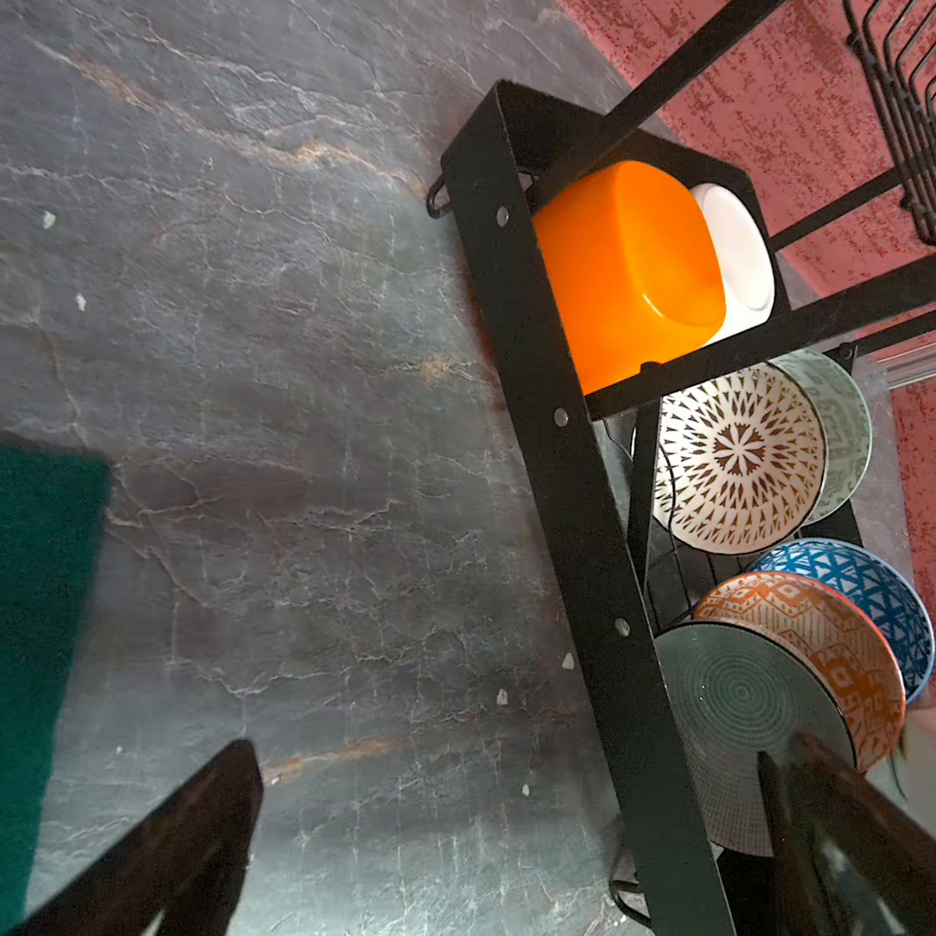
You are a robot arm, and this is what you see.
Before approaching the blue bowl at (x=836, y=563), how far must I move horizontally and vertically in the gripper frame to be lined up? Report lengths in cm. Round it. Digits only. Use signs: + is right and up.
(20, -12)

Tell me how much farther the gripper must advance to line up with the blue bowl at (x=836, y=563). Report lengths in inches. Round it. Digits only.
8

